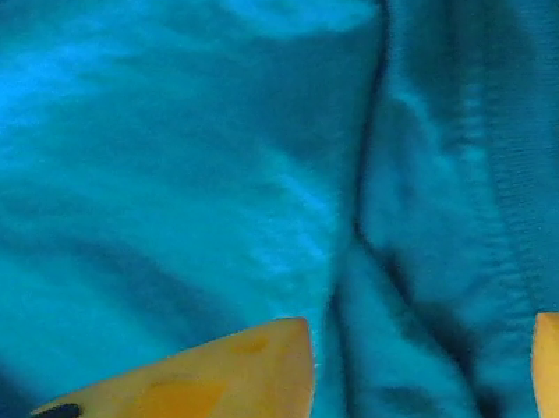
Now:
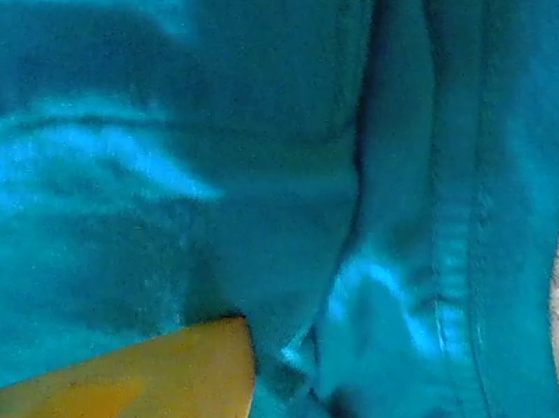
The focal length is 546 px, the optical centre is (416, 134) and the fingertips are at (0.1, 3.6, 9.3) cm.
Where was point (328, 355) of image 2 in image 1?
[374, 200]
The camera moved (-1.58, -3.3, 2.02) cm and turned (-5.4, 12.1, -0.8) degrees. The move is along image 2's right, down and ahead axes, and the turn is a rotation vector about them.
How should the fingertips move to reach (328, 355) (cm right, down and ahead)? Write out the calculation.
Match in image 1: (374, 200)
Lens distortion: small
Corrected for the turn = (374, 200) rotated by (5.4, -12.1, 0.8) degrees = (254, 148)
Parallax in y = 148 − 355 = -207 px
Pixels from centre = 148 − 134 = 14 px
Depth = (focal length × move down − pixels from centre × move ahead) / parallax = (546 × (-3.3) − 14 × 2.02) / (-207) = (-1801.8 − 28.28) / (-207) = -1830.08 / (-207) = 8.8 cm
Right of the camera = (x − centre x) × depth / focal length = (328 − 416) × 8.8 / 546 = -1.4 cm
Down from the camera = (y − centre y) × depth / focal length = (355 − 134) × 8.8 / 546 = 3.6 cm
From the fingertips = (right, down, depth) − fingertips = (-1.4, 3.6, 8.8) − (0.1, 3.6, 9.3) = (-1.5, 0.0, -0.5) cm
Between the fingers? yes
